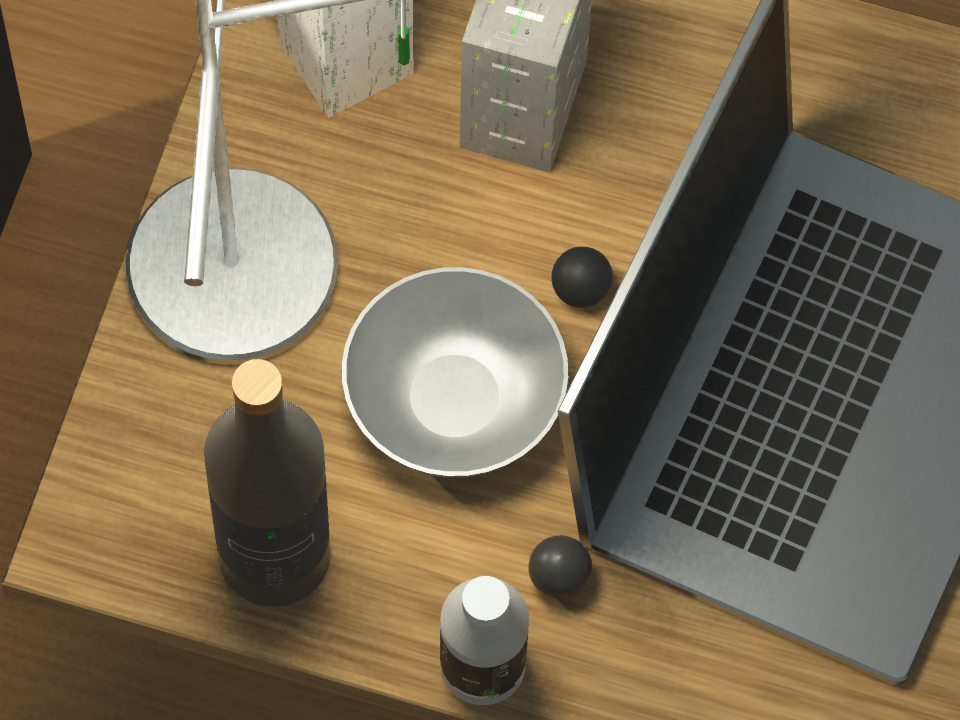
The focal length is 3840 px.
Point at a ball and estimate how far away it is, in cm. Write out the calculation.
Position in the image: (560, 567)
Endpoints: (538, 544), (582, 589)
Apparent size = √((582 − 538)² + (589 − 544)²) = 63 px
True size ≈ 4.2 cm
Depth = focal length × true size ÷ apparent size = 3840 × 4.2 ÷ 63 = 256.0 cm
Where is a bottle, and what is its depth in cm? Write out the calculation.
Position in the image: (268, 491)
Endpoints: (208, 487), (325, 478)
Apparent size = √((325 − 208)² + (487 − 478)²) = 117 px
True size ≈ 7.4 cm
Depth = focal length × true size ÷ apparent size = 3840 × 7.4 ÷ 117 = 242.9 cm
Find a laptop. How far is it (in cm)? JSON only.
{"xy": [781, 384], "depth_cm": 263.8}
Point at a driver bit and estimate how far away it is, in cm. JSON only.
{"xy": [404, 47], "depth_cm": 236.3}
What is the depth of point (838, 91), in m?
2.74
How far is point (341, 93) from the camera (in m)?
2.70
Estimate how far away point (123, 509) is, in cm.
260.9
